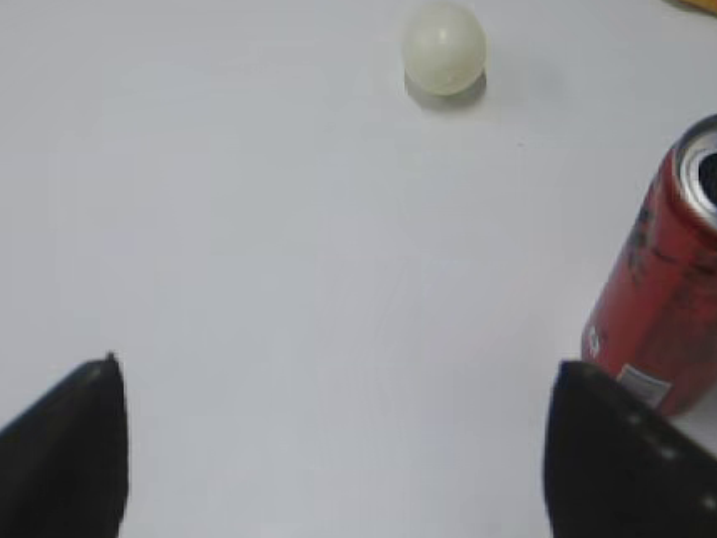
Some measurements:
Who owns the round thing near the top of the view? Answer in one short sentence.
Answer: I can't tell who owns it from the photo.
How far off is the spot at x=121, y=299 from whoever took this picture, in mm? Reply in plain English.
Answer: Approximately 413 millimeters.
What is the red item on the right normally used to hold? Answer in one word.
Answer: Drink
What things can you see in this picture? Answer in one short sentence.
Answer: I can see a pale ball, a red can, part of a yellow-orange object, and two dark gripper fingers over a white surface.
